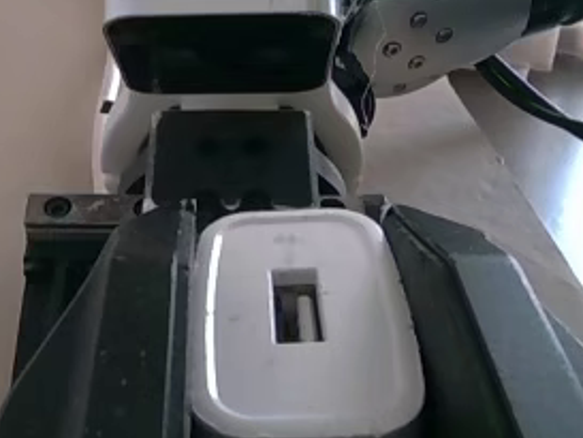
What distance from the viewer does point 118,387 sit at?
2.63 inches

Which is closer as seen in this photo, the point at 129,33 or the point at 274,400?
the point at 274,400

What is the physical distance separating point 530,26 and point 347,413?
0.778 ft

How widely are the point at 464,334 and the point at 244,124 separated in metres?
0.118

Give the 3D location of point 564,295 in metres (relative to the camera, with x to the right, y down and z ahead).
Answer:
(0.082, 0.023, 0.262)

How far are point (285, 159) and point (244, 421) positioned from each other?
0.366ft

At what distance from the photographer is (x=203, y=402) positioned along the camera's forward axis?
0.075 metres

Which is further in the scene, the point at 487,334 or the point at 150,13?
the point at 150,13

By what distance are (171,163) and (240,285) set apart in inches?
3.78

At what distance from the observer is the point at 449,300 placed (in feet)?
0.255

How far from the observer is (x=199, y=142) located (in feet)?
0.599

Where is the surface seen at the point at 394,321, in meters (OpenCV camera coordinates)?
(0.010, 0.010, 0.083)

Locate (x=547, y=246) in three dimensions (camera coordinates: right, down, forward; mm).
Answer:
(82, 9, 281)

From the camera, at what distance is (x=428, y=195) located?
0.993 feet

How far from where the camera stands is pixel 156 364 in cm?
6.9

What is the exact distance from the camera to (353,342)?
0.265 feet

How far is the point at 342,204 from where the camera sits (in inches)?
7.55

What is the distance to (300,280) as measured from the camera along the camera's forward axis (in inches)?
3.48

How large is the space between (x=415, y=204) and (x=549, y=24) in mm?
75

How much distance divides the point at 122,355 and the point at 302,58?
10.2 centimetres
